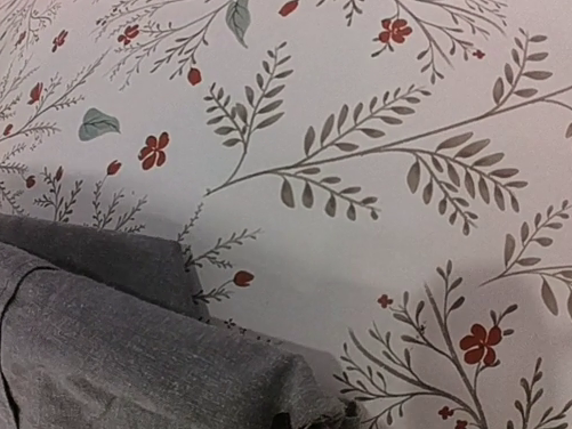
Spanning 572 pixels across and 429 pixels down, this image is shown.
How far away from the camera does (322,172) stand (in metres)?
0.129

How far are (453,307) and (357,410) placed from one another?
0.141 feet

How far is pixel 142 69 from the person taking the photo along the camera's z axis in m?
0.172

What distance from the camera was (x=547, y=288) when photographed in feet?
0.318

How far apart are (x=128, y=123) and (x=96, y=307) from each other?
0.090 metres

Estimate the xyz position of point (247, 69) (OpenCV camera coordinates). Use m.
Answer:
(-0.016, -0.059, 0.150)

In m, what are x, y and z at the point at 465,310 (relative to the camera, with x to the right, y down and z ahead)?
(0.053, 0.028, 0.104)

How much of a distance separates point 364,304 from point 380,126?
5.9 cm

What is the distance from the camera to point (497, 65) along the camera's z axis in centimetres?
11.6

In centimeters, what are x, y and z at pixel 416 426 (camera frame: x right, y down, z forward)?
(3.9, 6.4, 10.1)

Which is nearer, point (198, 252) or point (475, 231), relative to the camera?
point (475, 231)

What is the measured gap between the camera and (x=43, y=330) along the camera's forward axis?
0.361ft

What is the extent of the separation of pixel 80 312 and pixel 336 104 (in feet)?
0.367

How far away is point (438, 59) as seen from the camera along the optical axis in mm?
124

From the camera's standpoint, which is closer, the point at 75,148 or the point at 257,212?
the point at 257,212

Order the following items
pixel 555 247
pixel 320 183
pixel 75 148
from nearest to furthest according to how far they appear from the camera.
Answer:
1. pixel 555 247
2. pixel 320 183
3. pixel 75 148

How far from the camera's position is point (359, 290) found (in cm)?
11.7

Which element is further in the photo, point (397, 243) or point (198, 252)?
point (198, 252)

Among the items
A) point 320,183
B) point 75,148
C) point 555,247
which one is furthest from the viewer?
point 75,148

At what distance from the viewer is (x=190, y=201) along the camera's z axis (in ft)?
0.474

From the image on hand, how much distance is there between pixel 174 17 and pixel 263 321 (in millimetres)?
151

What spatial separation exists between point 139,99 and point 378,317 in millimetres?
139

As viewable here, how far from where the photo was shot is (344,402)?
11.0cm
